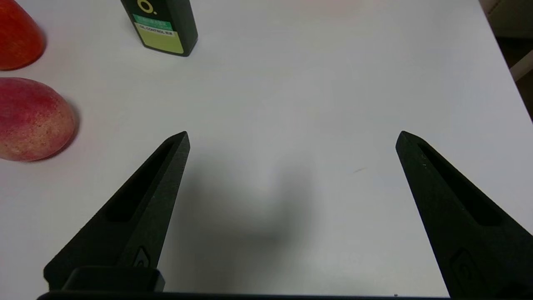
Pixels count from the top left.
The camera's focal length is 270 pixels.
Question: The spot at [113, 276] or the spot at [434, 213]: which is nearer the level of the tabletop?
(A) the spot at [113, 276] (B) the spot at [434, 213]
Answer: (B) the spot at [434, 213]

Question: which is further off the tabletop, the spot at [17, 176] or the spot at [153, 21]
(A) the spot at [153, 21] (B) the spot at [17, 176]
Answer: (A) the spot at [153, 21]

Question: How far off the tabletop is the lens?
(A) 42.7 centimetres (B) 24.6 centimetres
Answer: (B) 24.6 centimetres

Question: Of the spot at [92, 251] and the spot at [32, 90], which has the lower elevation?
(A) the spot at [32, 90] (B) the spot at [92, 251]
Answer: (A) the spot at [32, 90]

